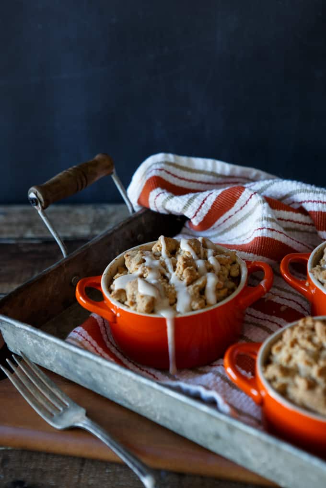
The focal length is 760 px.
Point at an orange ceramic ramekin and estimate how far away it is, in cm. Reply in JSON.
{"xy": [187, 327], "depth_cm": 53.3}
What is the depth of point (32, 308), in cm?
60.8
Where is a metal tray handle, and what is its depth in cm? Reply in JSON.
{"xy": [72, 187], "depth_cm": 67.7}
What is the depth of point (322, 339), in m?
0.484
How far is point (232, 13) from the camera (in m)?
0.883
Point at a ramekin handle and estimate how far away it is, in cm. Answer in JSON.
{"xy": [236, 372], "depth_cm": 49.3}
